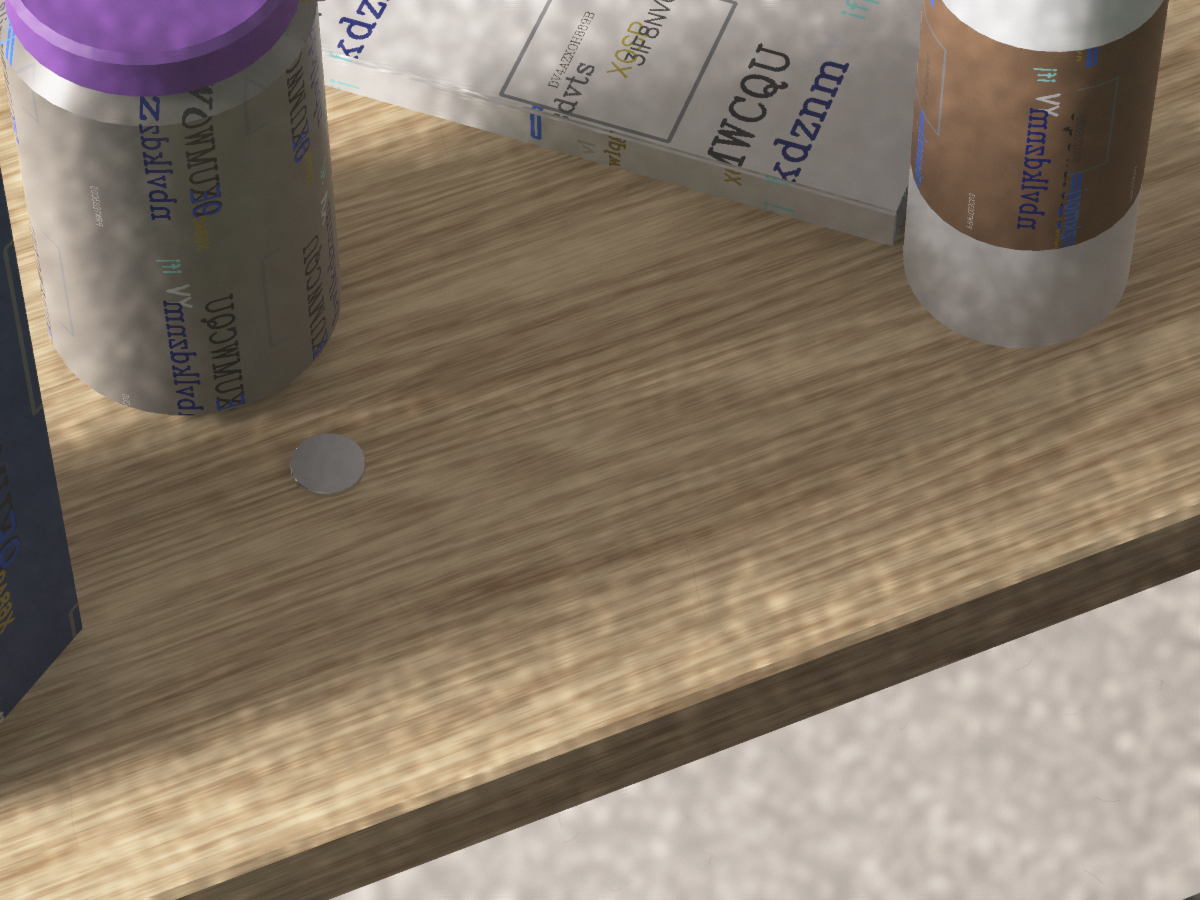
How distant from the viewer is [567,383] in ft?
3.712

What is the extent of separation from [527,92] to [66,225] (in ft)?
0.516

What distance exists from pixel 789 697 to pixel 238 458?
0.508 feet

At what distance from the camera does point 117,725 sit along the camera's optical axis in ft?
3.506

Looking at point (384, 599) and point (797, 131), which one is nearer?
point (384, 599)

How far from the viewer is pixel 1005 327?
3.711ft

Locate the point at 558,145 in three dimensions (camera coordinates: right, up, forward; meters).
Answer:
(-0.011, 0.082, 1.177)

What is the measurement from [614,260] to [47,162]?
172mm

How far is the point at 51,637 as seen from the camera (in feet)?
3.516

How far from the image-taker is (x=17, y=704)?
3.518ft

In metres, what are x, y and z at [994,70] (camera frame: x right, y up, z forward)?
(0.096, 0.092, 1.056)

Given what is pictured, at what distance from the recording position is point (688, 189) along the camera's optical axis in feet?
3.841

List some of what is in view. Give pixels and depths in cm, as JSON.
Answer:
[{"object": "coin", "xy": [327, 465], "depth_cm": 111.3}]

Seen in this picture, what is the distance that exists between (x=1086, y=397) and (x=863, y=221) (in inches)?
3.07

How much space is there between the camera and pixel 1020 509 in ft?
3.629

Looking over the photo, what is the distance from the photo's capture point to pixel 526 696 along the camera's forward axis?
1073 mm

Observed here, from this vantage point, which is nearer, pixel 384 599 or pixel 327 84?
pixel 384 599
